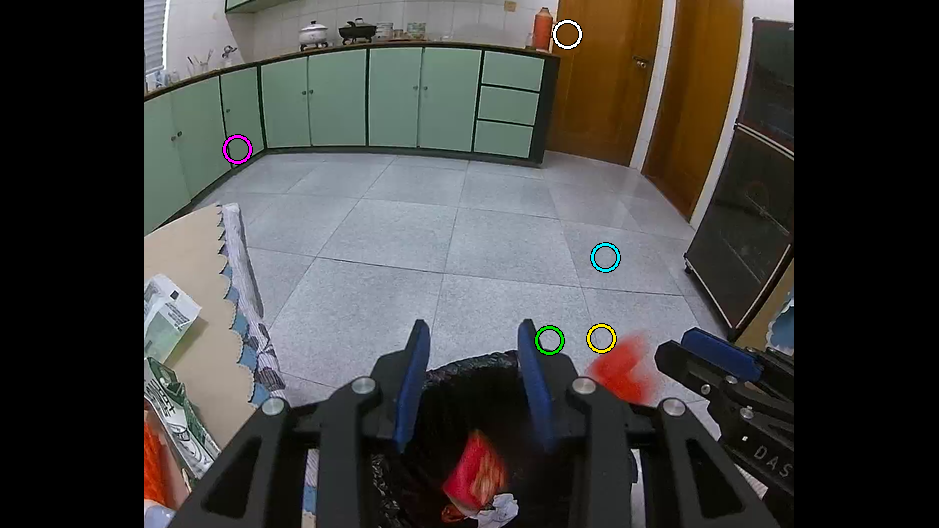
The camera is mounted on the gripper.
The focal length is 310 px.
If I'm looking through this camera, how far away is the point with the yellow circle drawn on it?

88 cm

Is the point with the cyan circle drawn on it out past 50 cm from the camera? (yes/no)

yes

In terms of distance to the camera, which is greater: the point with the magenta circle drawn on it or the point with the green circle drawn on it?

the point with the magenta circle drawn on it

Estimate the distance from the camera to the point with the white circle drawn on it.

182 cm

